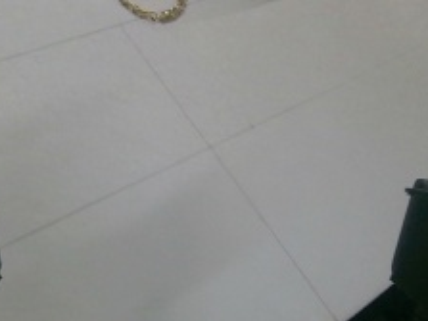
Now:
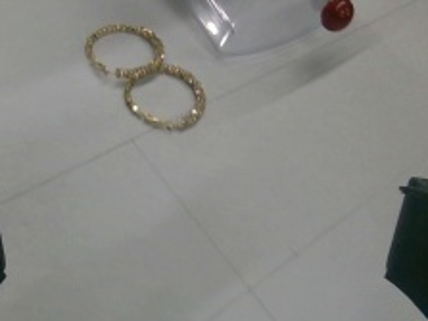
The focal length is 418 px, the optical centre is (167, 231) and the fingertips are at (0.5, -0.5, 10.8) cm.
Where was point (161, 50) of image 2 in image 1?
out of view
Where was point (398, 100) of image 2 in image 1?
[359, 21]
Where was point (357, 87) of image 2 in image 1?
[324, 6]
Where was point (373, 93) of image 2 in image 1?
[338, 12]
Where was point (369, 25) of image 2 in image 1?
out of view
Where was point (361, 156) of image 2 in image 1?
[321, 60]
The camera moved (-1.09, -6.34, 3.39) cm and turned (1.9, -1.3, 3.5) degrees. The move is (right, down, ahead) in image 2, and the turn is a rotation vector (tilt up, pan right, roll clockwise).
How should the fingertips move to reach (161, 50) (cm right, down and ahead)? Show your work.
In image 1: out of view, so can't triangulate
Estimated depth ~ 23.8 cm
Right of the camera = (x - centre x) * depth / focal length = (161 - 167) * 23.8 / 418 = -0.3 cm
Down from the camera = (y - centre y) * depth / focal length = (50 - 231) * 23.8 / 418 = -10.3 cm
From the fingertips = (right, down, depth) - fingertips = (-0.3, -10.3, 23.8) - (0.5, -0.5, 10.8) = (-0.8, -9.8, 13.0) cm
Between the fingers? no
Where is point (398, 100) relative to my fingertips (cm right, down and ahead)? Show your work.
In image 1: (359, 21)
Lens distortion: small
Without the rotation = (359, 21) rotated by (-1.9, 1.3, -3.5) degrees = (355, 25)
Shift in y = 25 - 100 = -75 px
Pixels from centre = 25 - 231 = -206 px
Depth = (focal length * move down - pixels from centre * move ahead) / shift = (418 * (-6.34) - (-206) * 3.39) / (-75) = (-2650.12 - (-698.34)) / (-75) = -1951.78 / (-75) = 26.0 cm
Right of the camera = (x - centre x) * depth / focal length = (398 - 167) * 26.0 / 418 = 14.4 cm
Down from the camera = (y - centre y) * depth / focal length = (100 - 231) * 26.0 / 418 = -8.1 cm
From the fingertips = (right, down, depth) - fingertips = (14.4, -8.1, 26.0) - (0.5, -0.5, 10.8) = (13.9, -7.6, 15.2) cm
Between the fingers? no
